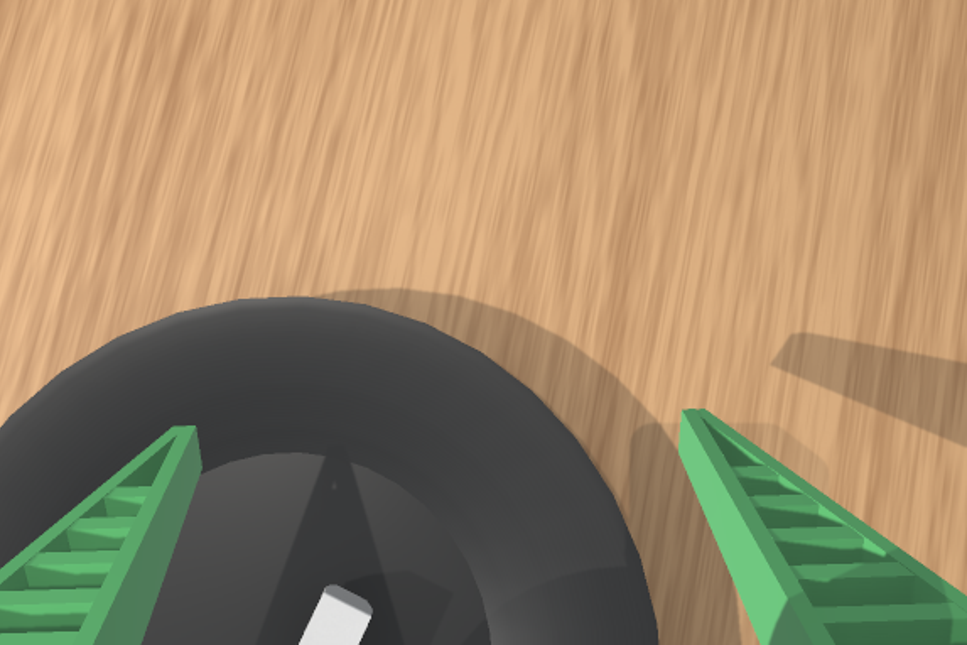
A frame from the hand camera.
- forward reach from the gripper tips to the point at 181,390 (centimeters): 7.0
- forward gap from the jaw tips along the gripper's pointing direction to the point at 679,279 (centimeters): 9.7
- left/right shift for the point at 181,390 (centimeters): left: 6.3
